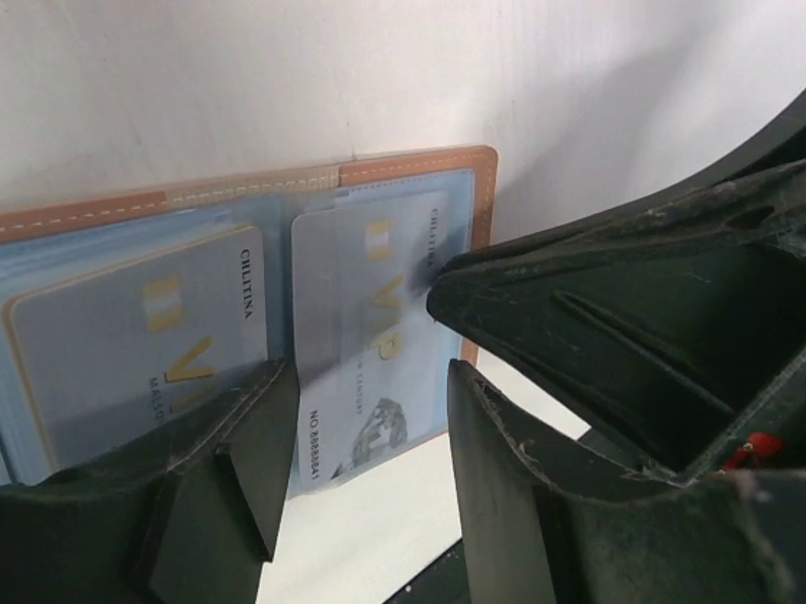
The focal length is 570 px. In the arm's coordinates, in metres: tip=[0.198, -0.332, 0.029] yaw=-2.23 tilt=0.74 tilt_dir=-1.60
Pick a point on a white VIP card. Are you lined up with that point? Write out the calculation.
White VIP card: at (366, 261)
Going straight down, the gripper lands at: (338, 340)
Gap right in the picture ~ 0.011 m
Gap up in the picture ~ 0.021 m
Picture right, in the arm's axes = (cos(yaw), sin(yaw)) = (cos(-2.23), sin(-2.23)) = (-0.612, -0.790)
Picture up, in the arm's axes = (-sin(yaw), cos(yaw)) = (0.790, -0.612)
Move = gap right * picture right + gap up * picture up = 0.011 * (-0.612, -0.790) + 0.021 * (0.790, -0.612) = (0.010, -0.022) m
New position = tip + move = (0.198, -0.332) + (0.010, -0.022) = (0.208, -0.354) m
Distance to move = sqrt(0.010**2 + (-0.022)**2) = 0.024 m
Lined up (within 0.02 m)? 0.024 >= 0.02, so no
